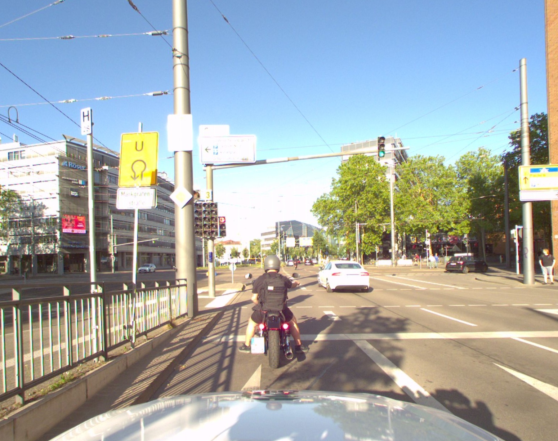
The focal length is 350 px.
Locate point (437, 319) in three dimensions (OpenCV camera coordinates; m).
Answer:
(3.89, 2.42, 8.54)

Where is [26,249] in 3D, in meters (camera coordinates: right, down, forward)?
(-48.08, 5.42, 64.32)

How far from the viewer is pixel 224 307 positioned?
1068cm

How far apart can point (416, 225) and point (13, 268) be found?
71.2m

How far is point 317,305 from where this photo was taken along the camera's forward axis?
11.1 metres

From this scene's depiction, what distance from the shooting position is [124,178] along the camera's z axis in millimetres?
5421

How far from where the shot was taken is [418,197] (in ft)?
205

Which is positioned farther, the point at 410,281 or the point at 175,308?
the point at 410,281

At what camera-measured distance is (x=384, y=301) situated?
12.0 m

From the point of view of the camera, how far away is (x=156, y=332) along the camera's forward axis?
598 centimetres

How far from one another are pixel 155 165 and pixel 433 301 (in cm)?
1038

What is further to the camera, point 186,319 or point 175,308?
point 186,319

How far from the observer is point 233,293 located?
15.1 metres

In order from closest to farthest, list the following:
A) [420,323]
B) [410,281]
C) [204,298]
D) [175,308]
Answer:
[175,308], [420,323], [204,298], [410,281]

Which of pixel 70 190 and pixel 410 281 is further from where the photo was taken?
pixel 70 190

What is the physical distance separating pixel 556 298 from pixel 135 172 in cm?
1447

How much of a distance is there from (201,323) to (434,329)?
505cm

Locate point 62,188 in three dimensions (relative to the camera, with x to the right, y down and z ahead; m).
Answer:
(-40.81, -5.83, 64.94)

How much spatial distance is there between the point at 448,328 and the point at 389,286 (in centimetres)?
1123

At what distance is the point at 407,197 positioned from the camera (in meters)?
63.1

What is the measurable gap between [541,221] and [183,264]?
52.5 meters

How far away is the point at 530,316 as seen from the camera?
882cm

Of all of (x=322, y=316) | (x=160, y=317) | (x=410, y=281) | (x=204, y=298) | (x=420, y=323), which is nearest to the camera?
(x=160, y=317)
